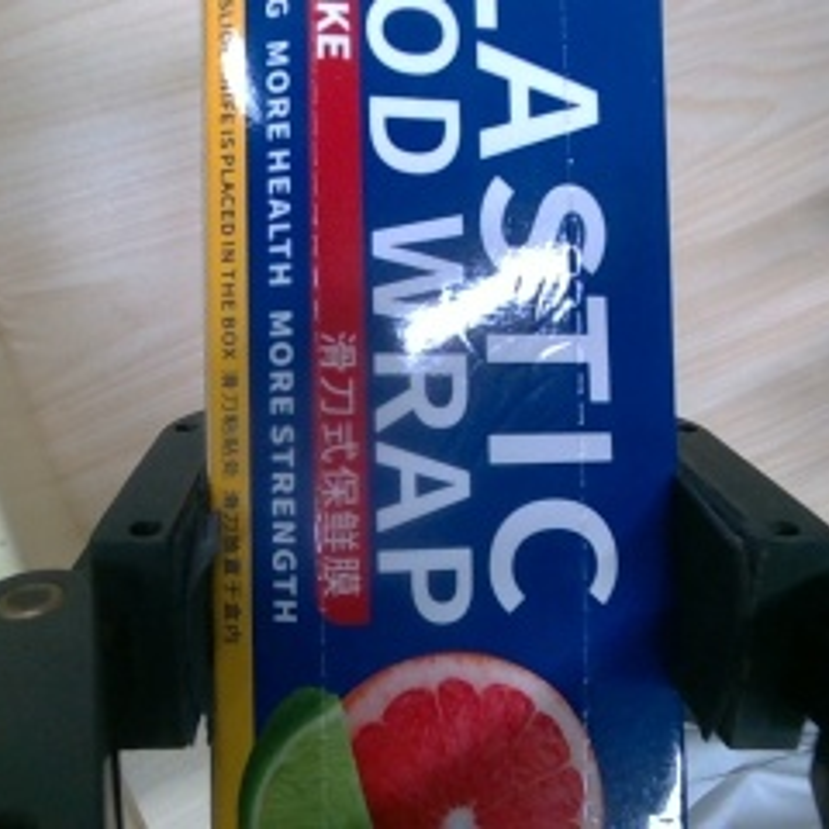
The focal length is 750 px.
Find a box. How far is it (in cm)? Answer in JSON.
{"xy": [440, 423], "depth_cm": 8.3}
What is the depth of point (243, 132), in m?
0.08
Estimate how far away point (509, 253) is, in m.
0.09
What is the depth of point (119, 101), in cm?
29.2
